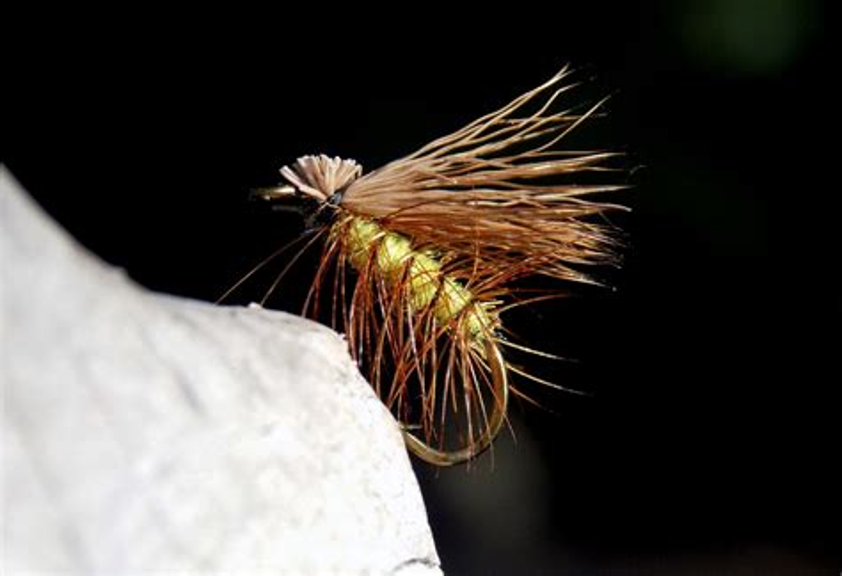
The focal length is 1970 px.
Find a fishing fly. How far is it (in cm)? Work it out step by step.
Location: (453, 260)
Opposite edges: (379, 395), (567, 68)
Size in pixels = √((567 - 379)² + (395 - 68)²) = 377 px
True size ≈ 1.5 cm
Depth = focal length · true size / size in pixels = 1970 · 1.5 / 377 = 7.8 cm
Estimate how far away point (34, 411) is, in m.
0.060
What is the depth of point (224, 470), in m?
0.064
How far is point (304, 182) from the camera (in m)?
0.077
